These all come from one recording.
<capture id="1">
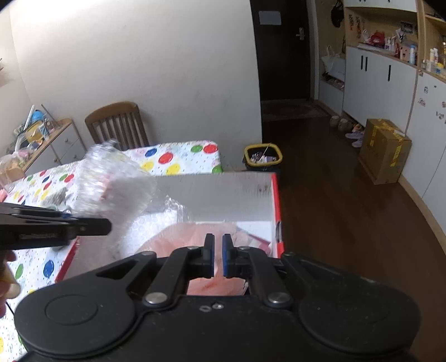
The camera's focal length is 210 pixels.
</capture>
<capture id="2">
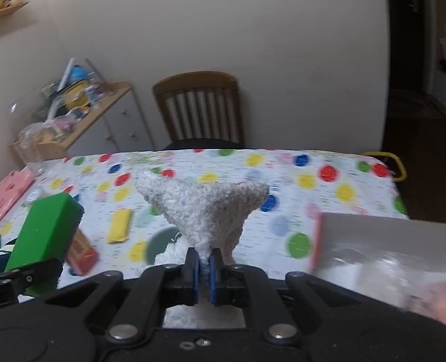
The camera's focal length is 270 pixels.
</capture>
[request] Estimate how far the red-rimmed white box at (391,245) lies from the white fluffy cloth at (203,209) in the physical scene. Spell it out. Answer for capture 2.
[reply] Two hundred ninety-eight millimetres.
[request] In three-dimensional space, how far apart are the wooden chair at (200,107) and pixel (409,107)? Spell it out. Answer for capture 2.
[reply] Two thousand sixty-two millimetres.
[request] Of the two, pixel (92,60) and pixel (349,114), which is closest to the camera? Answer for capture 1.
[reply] Pixel (92,60).
